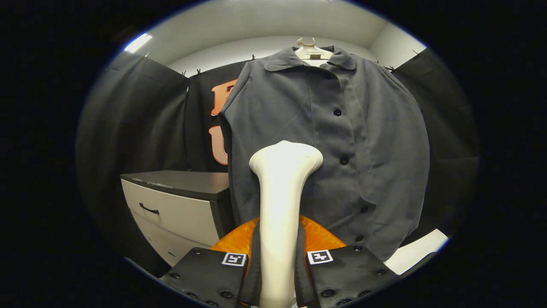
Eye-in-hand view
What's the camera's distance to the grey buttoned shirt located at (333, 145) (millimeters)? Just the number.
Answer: 221
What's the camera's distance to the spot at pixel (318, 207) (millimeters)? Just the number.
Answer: 218
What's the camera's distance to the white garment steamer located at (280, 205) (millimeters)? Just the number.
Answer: 119
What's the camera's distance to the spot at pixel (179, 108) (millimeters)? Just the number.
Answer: 888
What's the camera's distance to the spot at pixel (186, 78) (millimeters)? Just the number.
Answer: 902
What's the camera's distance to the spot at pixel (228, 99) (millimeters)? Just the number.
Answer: 256
